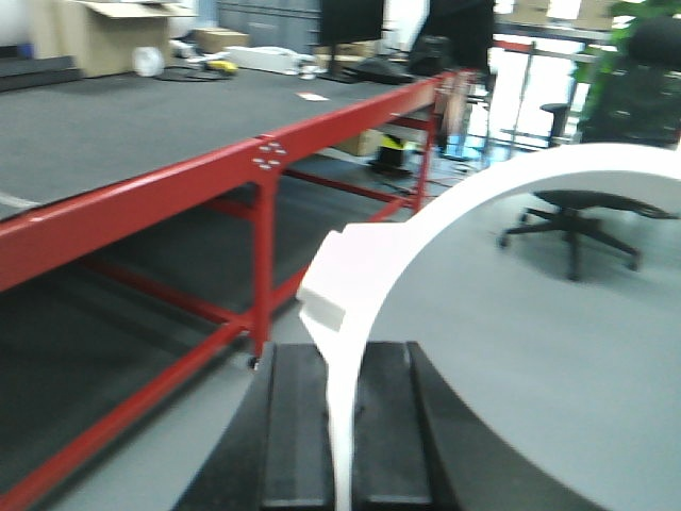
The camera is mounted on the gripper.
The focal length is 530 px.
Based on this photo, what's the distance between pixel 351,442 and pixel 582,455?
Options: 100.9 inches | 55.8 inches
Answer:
55.8 inches
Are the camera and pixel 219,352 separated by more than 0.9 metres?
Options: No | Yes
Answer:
Yes
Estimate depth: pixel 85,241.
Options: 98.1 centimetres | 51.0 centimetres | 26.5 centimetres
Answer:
98.1 centimetres
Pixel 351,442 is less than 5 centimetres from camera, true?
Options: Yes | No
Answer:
No
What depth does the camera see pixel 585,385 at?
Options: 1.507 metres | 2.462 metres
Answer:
1.507 metres
